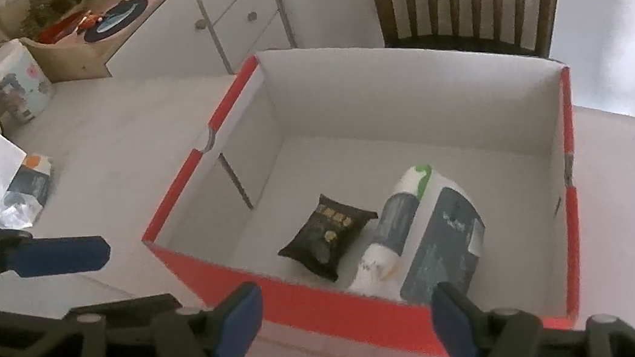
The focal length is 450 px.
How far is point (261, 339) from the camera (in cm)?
34.6
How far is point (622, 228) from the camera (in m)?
0.340
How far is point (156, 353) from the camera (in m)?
0.074
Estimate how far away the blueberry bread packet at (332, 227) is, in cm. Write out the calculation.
True span ≈ 6.0 cm
Endpoints: (306, 267), (347, 205)
Span in pixels = √((347 - 306)² + (267 - 205)²) = 74 px
Depth = focal length · true span / span in pixels = 450 · 6.0 / 74 = 36.5 cm
